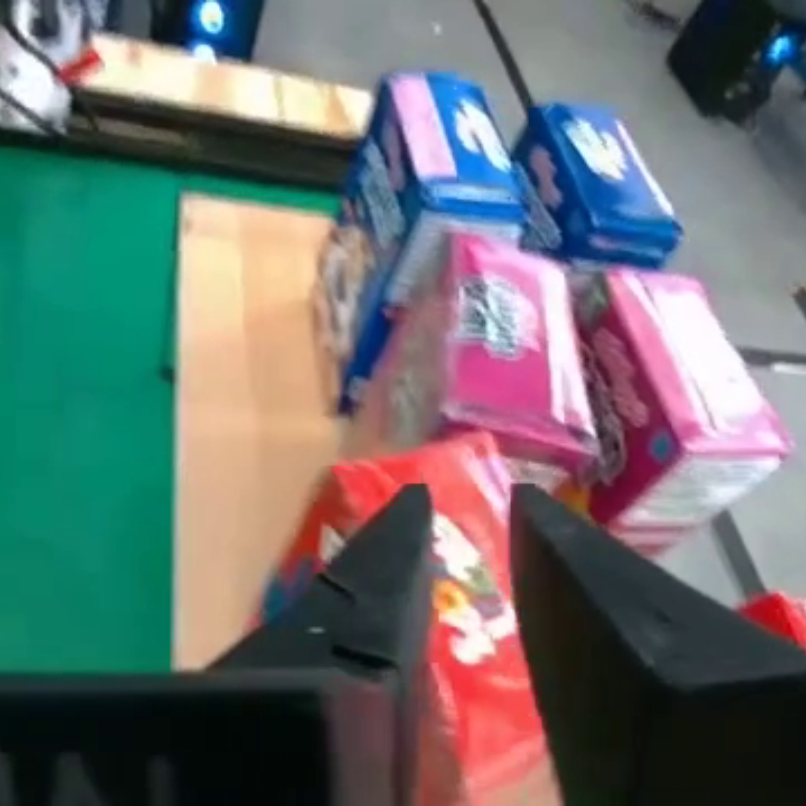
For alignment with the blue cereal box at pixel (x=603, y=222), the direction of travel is right.
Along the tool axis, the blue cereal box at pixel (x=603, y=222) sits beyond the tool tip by 16.3 cm.
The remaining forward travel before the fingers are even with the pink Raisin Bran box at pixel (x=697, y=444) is 8.7 cm.
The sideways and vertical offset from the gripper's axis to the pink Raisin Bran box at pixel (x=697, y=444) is 6.6 cm to the right and 2.6 cm down.
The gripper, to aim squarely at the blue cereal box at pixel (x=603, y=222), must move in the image up.
